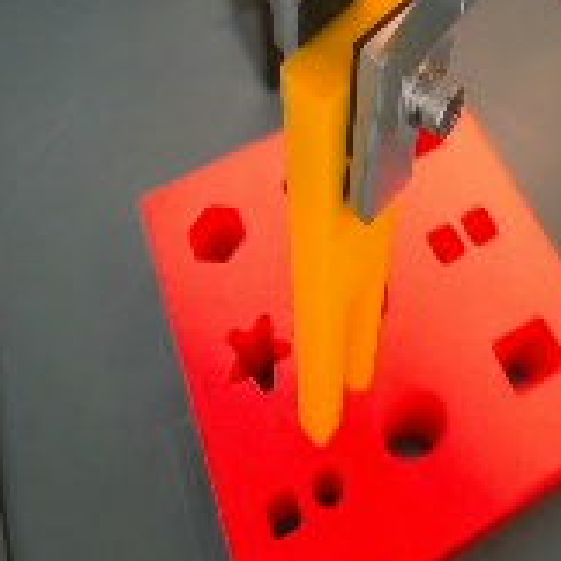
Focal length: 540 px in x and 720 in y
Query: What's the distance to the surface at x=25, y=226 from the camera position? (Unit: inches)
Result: 17.0
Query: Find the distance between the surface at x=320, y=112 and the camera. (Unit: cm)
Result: 12.0
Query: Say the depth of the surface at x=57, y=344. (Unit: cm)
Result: 38.8
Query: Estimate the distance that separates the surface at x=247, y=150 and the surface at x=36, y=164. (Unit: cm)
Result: 19.5
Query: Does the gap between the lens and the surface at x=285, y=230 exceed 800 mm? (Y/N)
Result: N
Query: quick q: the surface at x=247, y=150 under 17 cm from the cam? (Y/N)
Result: N
